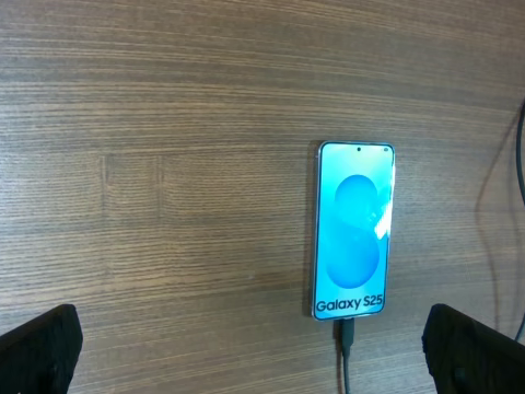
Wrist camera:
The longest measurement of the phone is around 15 cm.
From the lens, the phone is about 29 cm away.
